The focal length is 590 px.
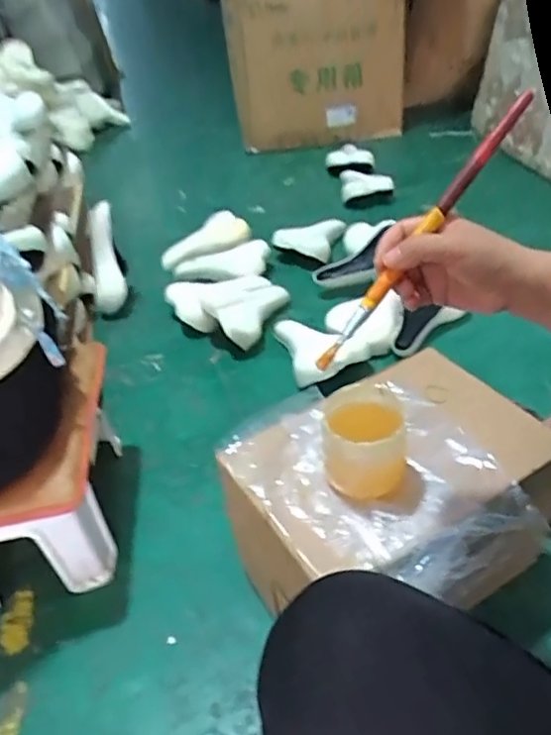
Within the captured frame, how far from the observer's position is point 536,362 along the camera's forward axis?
3.812 feet

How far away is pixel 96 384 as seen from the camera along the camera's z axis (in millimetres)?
924

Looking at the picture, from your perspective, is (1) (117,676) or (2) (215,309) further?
(2) (215,309)

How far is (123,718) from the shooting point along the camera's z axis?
28.74 inches

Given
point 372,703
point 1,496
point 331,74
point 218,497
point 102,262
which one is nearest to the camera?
point 372,703

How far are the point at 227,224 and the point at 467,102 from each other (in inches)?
53.83

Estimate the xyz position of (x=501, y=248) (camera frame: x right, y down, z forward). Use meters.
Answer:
(0.178, -0.094, 0.462)

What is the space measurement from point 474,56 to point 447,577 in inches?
95.83

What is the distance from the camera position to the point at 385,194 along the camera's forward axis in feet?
6.30

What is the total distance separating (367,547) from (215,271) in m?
1.07

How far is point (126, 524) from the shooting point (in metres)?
0.96

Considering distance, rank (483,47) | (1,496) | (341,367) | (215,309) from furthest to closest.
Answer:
1. (483,47)
2. (215,309)
3. (341,367)
4. (1,496)

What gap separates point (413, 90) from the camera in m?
2.38

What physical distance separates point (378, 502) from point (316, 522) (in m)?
0.07

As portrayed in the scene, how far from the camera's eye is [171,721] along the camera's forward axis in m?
0.72

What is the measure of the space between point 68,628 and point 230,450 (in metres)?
0.41

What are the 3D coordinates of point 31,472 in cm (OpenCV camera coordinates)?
(-31.7, 13.7, 76.0)

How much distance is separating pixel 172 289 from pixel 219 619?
2.660 ft

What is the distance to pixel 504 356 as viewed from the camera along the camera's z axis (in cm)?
118.6

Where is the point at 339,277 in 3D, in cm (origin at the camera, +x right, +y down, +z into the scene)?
(15.7, -22.1, 144.3)

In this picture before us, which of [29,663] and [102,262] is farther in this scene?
[102,262]

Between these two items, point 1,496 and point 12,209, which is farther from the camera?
point 12,209

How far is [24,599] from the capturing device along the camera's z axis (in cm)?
86.6
